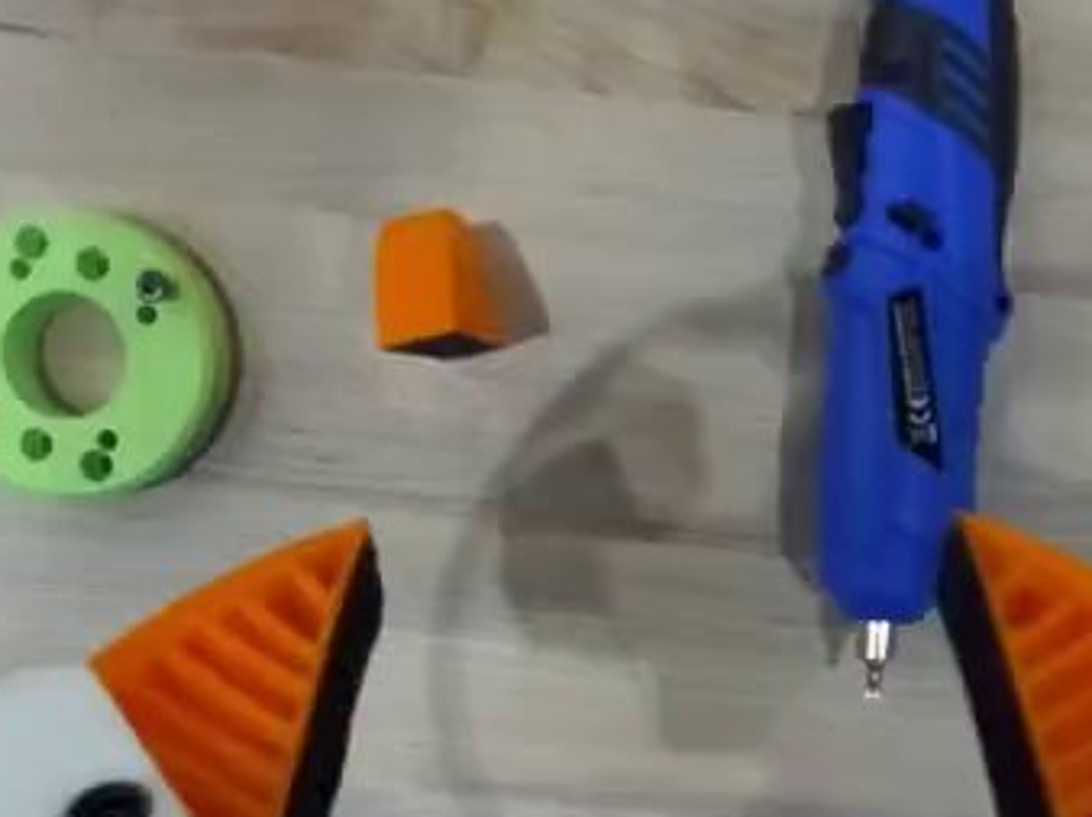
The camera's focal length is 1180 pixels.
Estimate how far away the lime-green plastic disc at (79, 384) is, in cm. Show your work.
Physical size ≈ 8.5 cm
Edges: (79, 211), (79, 495)
Size in pixels = 495 - 211 = 284 px
Distance from the camera = focal length × physical size / size in pixels = 1180 × 8.5 / 284 = 35.3 cm
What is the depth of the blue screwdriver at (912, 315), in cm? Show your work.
Physical size ≈ 5.1 cm
Edges: (829, 313), (1007, 318)
Size in pixels = √((1007 - 829)² + (318 - 313)²) = 178 px
Distance from the camera = focal length × physical size / size in pixels = 1180 × 5.1 / 178 = 33.8 cm
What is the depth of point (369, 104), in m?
0.367
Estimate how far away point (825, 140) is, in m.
0.366
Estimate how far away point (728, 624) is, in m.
0.379
